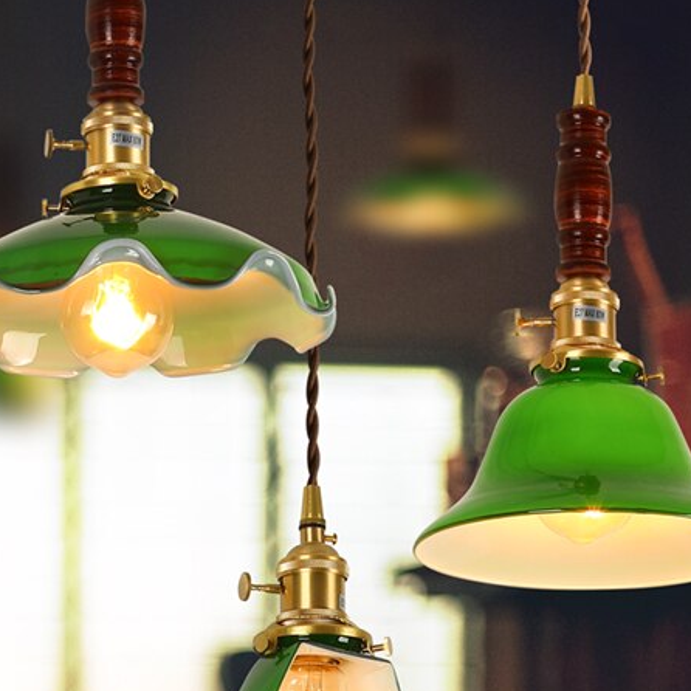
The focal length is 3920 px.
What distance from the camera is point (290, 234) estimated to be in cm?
850

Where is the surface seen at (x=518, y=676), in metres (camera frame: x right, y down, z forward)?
(0.36, 0.69, 8.18)

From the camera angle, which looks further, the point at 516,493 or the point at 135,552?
the point at 135,552

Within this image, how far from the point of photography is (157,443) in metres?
8.30

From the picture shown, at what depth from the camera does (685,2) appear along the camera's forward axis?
8.67 metres

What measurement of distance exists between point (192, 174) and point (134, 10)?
4486 mm

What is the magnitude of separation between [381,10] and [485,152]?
0.40m

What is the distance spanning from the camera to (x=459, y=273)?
8.48m

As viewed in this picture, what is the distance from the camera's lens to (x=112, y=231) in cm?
378

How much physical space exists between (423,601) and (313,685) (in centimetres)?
419

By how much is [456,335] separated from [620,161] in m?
0.55

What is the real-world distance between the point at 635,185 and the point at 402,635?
3.75 ft

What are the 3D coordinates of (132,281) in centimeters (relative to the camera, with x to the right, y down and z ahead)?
(-22, -7, 410)

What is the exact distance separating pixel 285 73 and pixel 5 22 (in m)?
0.63

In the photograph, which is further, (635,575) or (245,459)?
(245,459)

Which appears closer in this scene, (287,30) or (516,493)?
(516,493)

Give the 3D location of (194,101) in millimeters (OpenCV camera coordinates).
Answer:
(-331, -535, 8599)

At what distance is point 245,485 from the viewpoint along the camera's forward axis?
27.2 feet

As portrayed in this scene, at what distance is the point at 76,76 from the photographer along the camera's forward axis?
863cm

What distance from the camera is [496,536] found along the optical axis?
4.63 m

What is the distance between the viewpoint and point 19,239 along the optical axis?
12.4 feet
